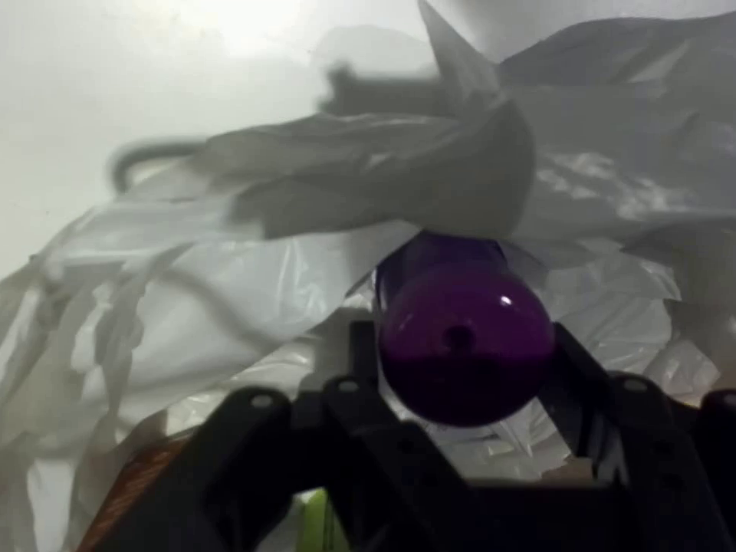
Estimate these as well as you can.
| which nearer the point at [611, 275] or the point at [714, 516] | the point at [714, 516] |
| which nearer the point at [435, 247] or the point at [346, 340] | the point at [435, 247] |
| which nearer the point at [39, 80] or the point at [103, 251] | the point at [103, 251] |
